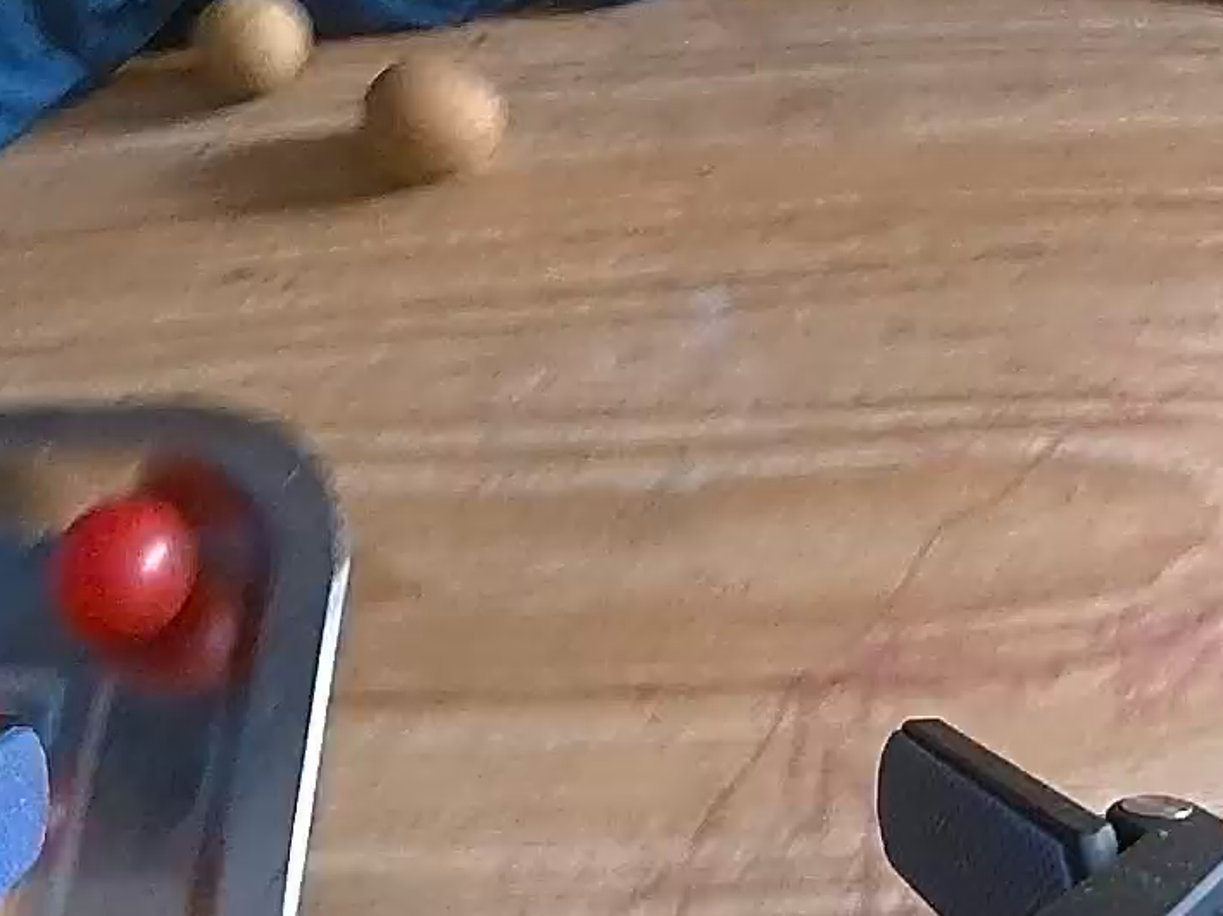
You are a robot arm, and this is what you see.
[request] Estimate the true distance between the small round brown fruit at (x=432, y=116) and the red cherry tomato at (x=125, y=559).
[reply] 11.3 cm.
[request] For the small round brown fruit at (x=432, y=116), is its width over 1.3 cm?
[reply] Yes.
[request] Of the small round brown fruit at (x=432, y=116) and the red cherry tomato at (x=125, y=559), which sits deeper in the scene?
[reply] The small round brown fruit.
